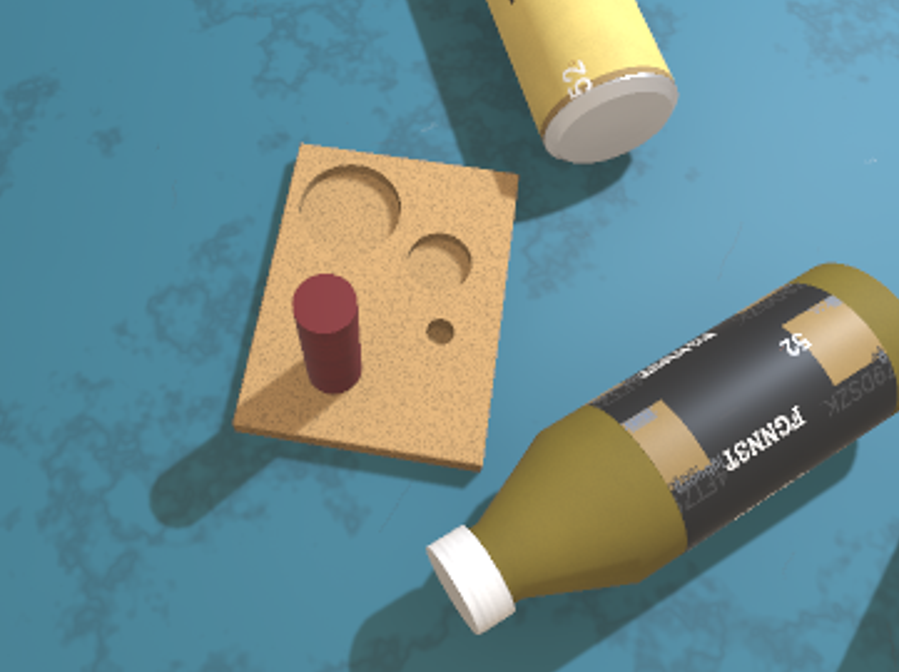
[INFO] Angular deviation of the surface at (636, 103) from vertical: 2 deg
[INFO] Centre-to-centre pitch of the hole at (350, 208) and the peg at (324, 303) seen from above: 0.066 m
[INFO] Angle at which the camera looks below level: 68 deg
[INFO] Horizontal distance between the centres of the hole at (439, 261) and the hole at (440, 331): 0.029 m
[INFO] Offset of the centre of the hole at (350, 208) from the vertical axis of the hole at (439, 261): 0.041 m
